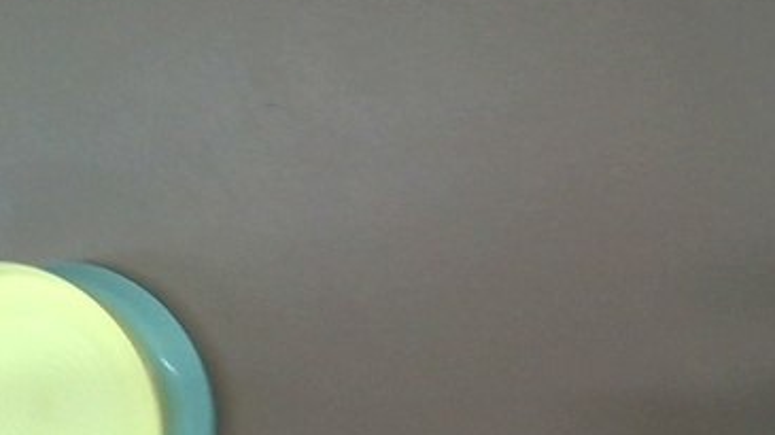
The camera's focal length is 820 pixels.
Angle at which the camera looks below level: 74°
